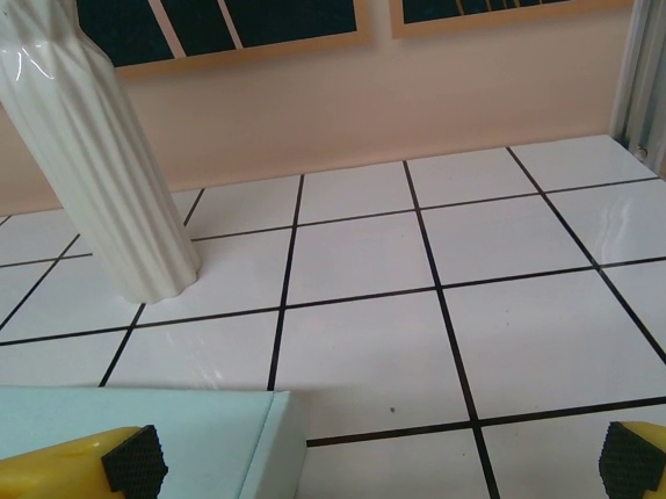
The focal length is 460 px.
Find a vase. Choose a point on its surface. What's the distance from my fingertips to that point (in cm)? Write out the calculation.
Where the fingertips would meet: pixel (381, 450), depth ≈ 9.3 cm
Vase: pixel (63, 96), depth ≈ 22.9 cm
Ahead = object depth - fingertip depth = 22.9 - 9.3 = 13.6 cm
Right of the fingertips ≈ -15.7 cm
Down from the fingertips ≈ -12.7 cm
Total distance = sqrt(ahead^2 + right^2 + down^2) = sqrt(13.6^2 + (-15.7)^2 + (-12.7)^2) = 24.3 cm
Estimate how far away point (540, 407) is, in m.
0.212
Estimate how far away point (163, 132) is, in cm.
45.4
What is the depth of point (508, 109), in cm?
45.7
